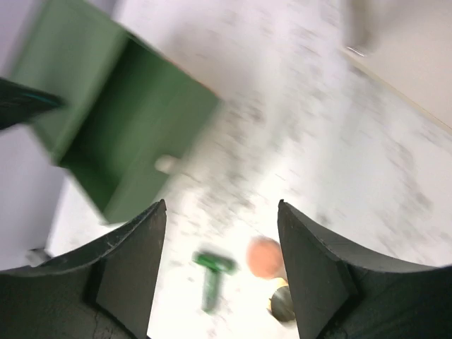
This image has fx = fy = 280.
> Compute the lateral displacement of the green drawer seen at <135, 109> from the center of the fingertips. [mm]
Left 110 mm.
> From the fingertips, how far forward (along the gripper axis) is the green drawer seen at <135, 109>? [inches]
8.2 in.
